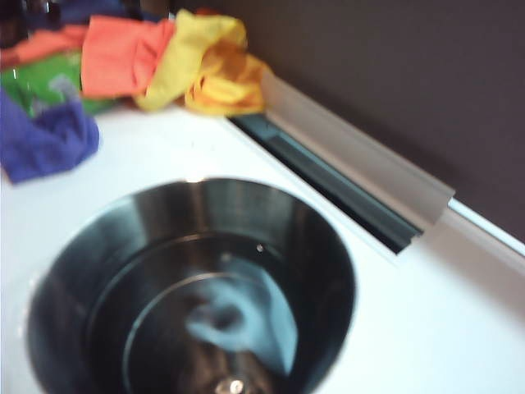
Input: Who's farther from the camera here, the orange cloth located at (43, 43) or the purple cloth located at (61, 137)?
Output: The orange cloth
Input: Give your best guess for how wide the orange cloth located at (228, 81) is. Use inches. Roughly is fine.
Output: Approximately 5 inches
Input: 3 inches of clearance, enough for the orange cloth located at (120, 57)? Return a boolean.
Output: False
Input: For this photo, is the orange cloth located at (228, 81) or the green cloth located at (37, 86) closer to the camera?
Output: The green cloth
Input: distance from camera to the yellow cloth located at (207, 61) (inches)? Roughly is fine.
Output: Approximately 25 inches
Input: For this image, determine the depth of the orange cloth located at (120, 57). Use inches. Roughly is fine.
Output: Approximately 23 inches
